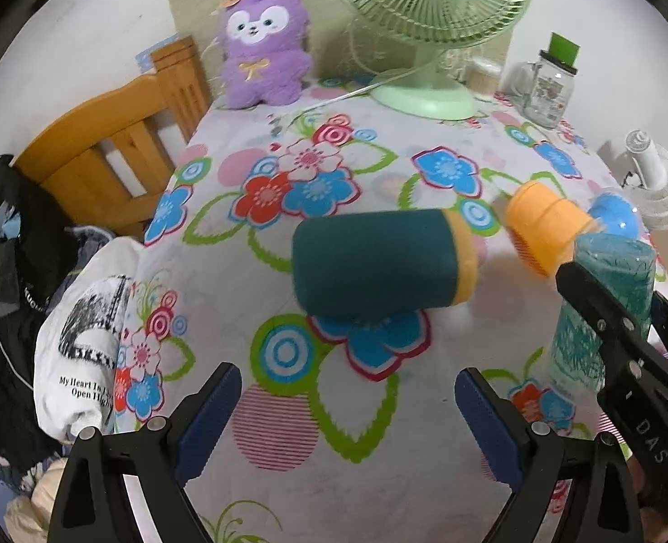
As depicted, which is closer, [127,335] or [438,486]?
[438,486]

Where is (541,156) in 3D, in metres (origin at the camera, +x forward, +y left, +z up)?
(0.292, -0.293, 0.171)

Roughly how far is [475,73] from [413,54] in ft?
0.38

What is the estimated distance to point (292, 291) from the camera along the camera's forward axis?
20.5cm

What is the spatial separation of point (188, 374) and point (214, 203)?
0.547ft

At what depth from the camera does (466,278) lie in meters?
0.15

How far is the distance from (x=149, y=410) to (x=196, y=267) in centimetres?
12.6

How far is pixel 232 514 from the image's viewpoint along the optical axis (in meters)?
0.12

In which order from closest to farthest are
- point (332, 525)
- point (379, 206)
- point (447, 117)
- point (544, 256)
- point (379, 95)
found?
point (332, 525) < point (544, 256) < point (379, 206) < point (447, 117) < point (379, 95)

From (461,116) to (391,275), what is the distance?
32.6 cm

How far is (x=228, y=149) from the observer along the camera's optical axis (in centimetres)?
30.9

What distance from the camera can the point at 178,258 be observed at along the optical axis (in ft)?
0.75

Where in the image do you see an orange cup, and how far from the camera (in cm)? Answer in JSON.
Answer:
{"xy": [545, 227], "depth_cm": 17.1}

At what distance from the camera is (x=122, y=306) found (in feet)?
1.14

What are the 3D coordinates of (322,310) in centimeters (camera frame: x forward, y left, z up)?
(16.7, 0.7, -2.3)

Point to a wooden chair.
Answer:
(103,163)

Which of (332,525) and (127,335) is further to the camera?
(127,335)

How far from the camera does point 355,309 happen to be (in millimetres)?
167

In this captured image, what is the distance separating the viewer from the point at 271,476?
139mm
